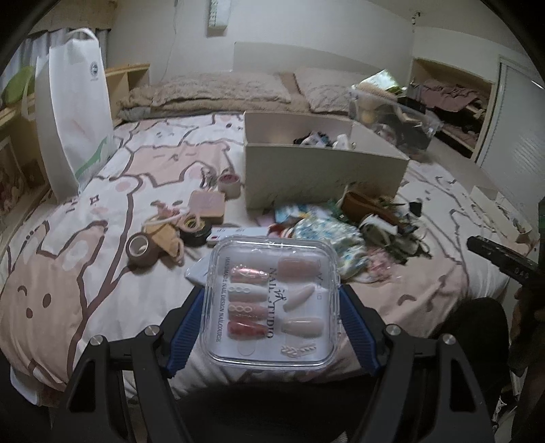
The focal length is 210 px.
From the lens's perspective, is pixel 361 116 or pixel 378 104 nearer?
pixel 378 104

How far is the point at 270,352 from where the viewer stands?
98mm

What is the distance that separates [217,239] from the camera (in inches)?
11.00

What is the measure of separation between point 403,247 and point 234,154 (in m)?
0.450

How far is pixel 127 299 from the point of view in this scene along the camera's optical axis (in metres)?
0.197

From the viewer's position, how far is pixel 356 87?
23.22 inches

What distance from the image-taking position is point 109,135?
41.6 cm

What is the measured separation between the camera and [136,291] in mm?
207

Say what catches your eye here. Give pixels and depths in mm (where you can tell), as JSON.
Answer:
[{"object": "open beige cardboard box", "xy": [324, 170], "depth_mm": 318}, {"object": "white paper bag", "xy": [74, 116]}]

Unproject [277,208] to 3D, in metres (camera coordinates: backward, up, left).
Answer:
(-0.333, 0.040, -0.012)

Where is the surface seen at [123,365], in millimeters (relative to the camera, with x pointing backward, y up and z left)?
(-56, -54, 59)

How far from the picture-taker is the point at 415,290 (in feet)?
0.774

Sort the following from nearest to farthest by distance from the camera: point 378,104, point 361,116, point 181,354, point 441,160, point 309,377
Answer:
point 181,354, point 309,377, point 378,104, point 361,116, point 441,160

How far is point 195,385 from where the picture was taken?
0.535ft

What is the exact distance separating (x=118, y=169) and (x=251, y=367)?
553 millimetres

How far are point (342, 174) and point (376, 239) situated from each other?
0.122 m

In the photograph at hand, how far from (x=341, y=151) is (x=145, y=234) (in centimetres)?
30.9

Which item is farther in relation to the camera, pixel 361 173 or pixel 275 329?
pixel 361 173
